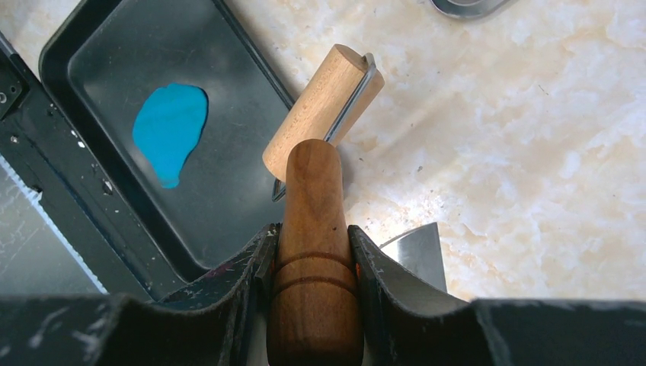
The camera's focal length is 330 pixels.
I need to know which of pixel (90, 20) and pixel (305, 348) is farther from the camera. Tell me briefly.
Pixel (90, 20), by depth.
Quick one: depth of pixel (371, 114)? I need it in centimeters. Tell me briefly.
33.5 centimetres or so.
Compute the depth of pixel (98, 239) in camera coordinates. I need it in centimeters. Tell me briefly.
Estimated at 43.4 centimetres.
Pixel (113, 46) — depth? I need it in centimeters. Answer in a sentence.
The depth is 38.7 centimetres.
